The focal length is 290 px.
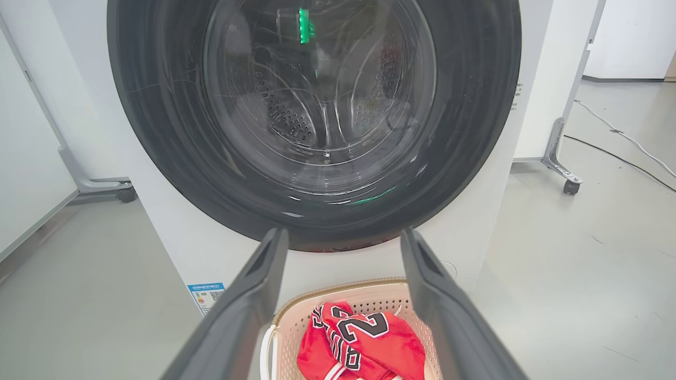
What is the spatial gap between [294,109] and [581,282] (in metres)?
0.74

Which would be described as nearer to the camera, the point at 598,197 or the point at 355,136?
the point at 355,136

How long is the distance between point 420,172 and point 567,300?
498 mm

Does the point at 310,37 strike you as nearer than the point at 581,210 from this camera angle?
Yes

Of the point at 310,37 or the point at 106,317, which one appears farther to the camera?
the point at 106,317

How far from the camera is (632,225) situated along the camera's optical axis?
77.7cm

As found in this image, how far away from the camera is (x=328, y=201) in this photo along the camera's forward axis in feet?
1.41

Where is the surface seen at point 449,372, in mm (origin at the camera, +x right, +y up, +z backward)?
(26, -43, -66)

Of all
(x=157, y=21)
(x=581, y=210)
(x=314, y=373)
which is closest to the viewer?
(x=157, y=21)

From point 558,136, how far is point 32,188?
1.69 m

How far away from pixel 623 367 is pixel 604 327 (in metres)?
0.08

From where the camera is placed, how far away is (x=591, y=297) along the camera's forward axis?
58.6 cm

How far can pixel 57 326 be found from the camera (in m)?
0.60

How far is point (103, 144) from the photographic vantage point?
0.93 meters

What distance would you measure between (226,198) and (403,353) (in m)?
0.34

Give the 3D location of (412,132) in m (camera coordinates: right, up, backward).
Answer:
(0.110, 0.084, -0.416)

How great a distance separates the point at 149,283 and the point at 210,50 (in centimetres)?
60.4

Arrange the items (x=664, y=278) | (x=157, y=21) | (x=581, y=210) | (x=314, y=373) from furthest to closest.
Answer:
(x=581, y=210) > (x=664, y=278) > (x=314, y=373) > (x=157, y=21)

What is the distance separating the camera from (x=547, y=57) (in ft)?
2.85

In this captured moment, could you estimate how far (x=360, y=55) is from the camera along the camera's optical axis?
0.38 meters

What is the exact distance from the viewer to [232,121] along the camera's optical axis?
1.320ft

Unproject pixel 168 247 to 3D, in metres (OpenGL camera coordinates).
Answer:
(-0.283, -0.097, -0.488)

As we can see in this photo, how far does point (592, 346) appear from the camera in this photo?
1.625ft
